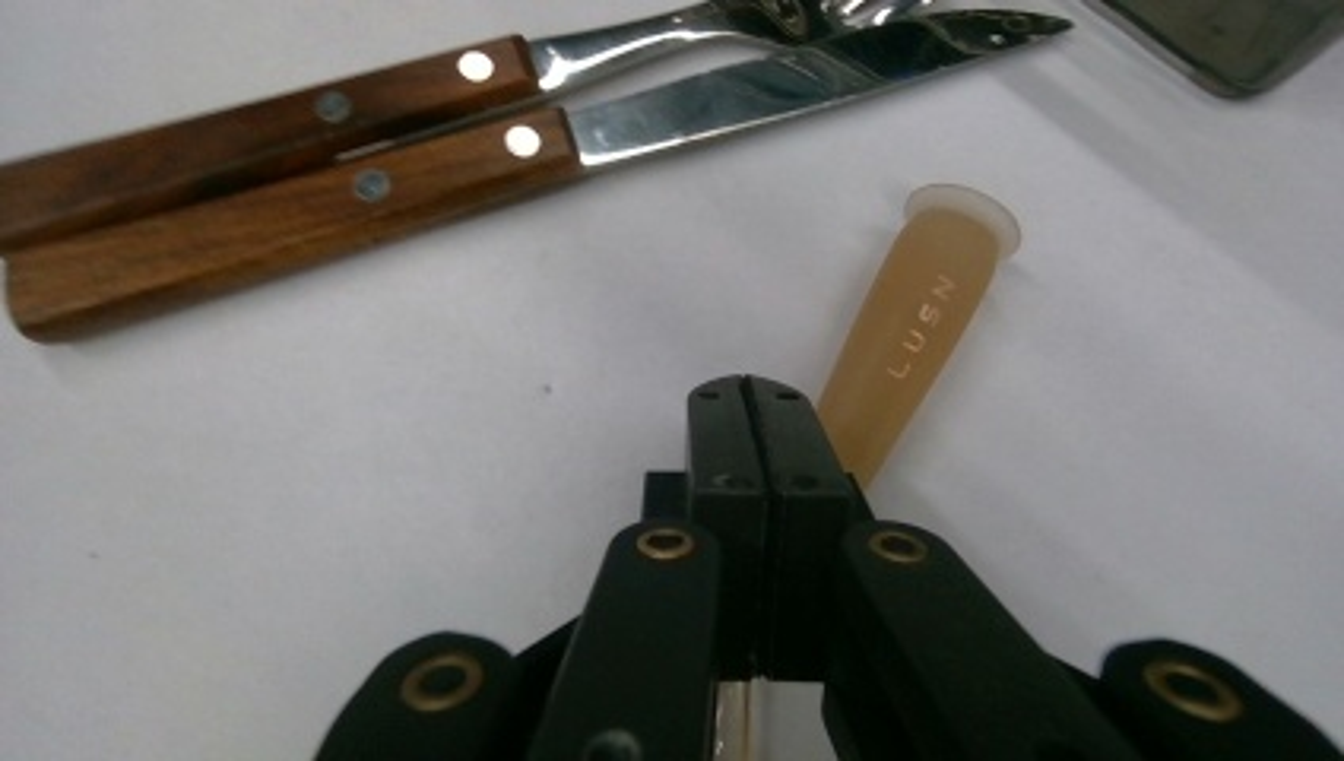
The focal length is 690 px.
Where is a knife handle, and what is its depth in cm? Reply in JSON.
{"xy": [99, 277], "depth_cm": 11.2}
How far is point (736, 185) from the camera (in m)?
0.132
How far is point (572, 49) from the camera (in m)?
0.133
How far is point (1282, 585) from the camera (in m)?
0.114
